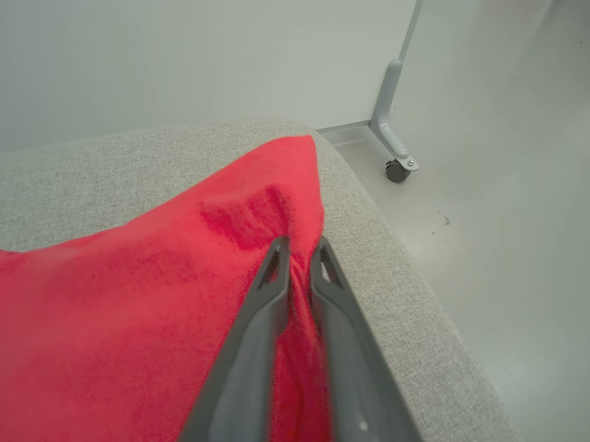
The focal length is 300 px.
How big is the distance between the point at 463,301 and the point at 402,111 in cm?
63.3

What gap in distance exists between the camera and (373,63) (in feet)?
2.30

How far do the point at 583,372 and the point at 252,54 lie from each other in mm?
855

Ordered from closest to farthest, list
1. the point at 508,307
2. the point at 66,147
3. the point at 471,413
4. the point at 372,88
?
the point at 471,413
the point at 66,147
the point at 508,307
the point at 372,88

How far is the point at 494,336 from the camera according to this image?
0.59 m

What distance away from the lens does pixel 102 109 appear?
1.838 ft

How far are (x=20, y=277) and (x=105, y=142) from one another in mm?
196

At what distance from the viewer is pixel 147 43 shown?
50.6 cm

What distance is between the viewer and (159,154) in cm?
28.6

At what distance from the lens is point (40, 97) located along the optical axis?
0.50 m

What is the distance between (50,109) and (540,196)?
116.3 cm

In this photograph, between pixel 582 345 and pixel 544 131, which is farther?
pixel 544 131

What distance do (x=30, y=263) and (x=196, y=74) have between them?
524 mm

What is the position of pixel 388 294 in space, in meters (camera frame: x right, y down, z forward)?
(0.068, 0.054, 0.221)

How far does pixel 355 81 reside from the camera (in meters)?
0.72

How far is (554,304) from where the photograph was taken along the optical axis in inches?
25.38

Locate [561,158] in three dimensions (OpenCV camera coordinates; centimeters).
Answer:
(81.3, -19.2, 91.4)

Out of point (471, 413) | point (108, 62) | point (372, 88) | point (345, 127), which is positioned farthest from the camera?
point (345, 127)

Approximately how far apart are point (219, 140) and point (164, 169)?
69 millimetres

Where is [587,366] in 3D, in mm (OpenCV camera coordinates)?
(542, 270, 547)

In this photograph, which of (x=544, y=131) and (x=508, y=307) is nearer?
(x=508, y=307)

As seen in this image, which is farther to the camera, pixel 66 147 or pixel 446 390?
pixel 66 147

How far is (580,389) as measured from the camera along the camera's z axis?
1.683 feet
